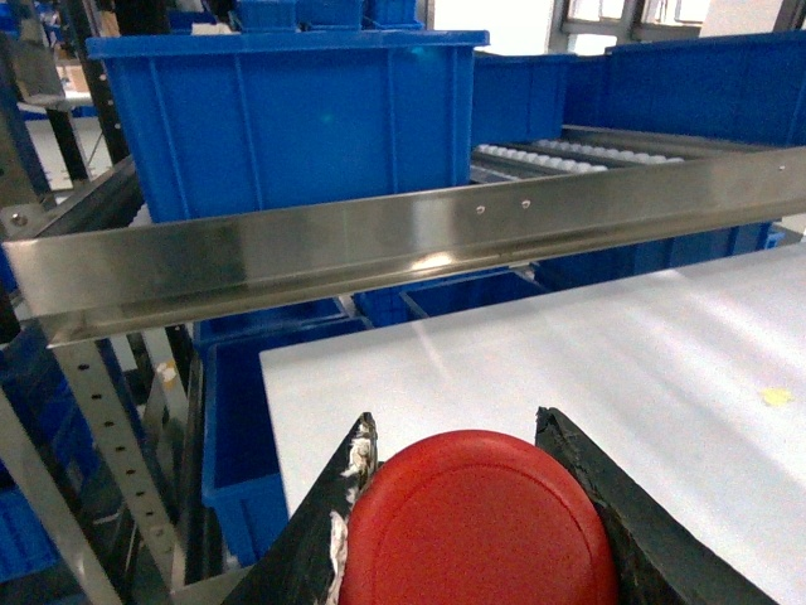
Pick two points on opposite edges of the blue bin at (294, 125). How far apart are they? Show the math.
Physical span ≈ 31.6 cm
Endpoints: (124, 129), (469, 121)
Span in the image = √((469 - 124)² + (129 - 121)²) = 345 px
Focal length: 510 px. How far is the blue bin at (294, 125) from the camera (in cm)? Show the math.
Distance = focal length × physical span / span in the image = 510 × 31.6 / 345 = 46.7 cm
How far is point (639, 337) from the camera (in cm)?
62.5
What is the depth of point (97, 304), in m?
0.456
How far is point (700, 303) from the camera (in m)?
0.700
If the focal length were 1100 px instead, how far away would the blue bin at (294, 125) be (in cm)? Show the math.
Distance = focal length × physical span / span in the image = 1100 × 31.6 / 345 = 100.8 cm
